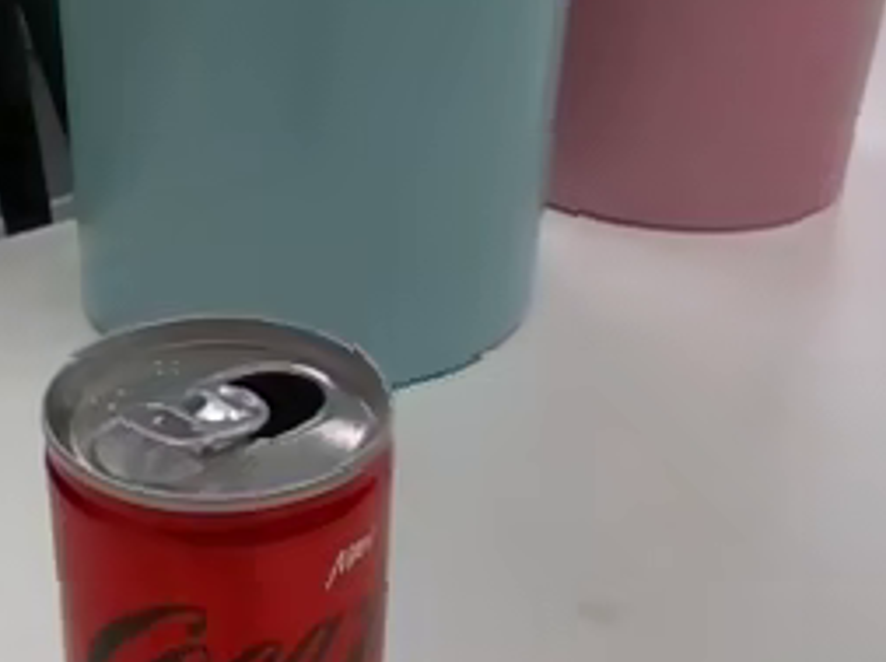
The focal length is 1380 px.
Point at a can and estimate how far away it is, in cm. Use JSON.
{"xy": [225, 541], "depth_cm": 18.6}
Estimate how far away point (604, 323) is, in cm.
44.5
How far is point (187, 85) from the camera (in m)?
0.36
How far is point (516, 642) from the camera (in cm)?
30.9
